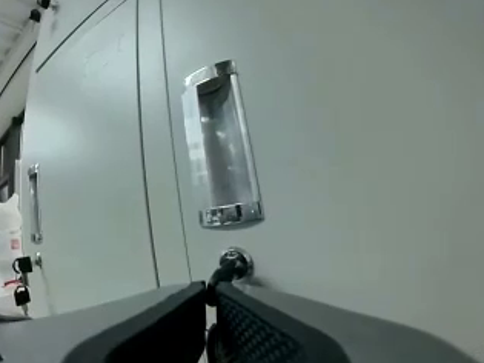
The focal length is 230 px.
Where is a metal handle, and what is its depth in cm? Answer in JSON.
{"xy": [220, 149], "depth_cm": 14.6}
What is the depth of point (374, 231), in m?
0.100
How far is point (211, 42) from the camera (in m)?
0.157
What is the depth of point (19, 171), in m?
2.306
